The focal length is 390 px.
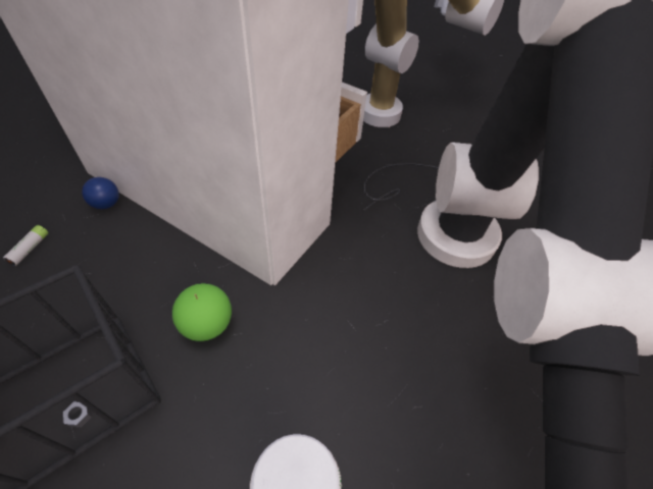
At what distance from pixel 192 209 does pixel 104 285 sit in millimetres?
183

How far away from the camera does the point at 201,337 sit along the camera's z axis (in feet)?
1.731

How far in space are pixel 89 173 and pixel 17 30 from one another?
0.276 metres

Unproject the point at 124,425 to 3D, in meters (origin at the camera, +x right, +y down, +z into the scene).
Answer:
(-0.249, 0.224, 0.486)

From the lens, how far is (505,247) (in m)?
0.401

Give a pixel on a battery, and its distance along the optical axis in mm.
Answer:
(26, 246), 630 mm

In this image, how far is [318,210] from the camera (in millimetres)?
638

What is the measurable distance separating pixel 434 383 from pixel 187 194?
0.445m

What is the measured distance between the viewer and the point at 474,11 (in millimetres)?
733

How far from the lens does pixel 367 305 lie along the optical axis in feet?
2.013

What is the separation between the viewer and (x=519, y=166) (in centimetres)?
50.7

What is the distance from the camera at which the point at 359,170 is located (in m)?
0.810

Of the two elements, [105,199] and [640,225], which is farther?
[105,199]

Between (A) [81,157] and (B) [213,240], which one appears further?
(A) [81,157]

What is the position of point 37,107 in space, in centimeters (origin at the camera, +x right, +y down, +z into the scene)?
(-65.5, -31.1, 88.9)

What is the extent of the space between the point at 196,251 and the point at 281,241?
0.589ft

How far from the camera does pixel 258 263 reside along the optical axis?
1.966ft

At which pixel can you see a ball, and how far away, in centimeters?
(100, 193), 67.0 centimeters

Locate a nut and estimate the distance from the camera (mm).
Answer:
[72, 411], 490 mm
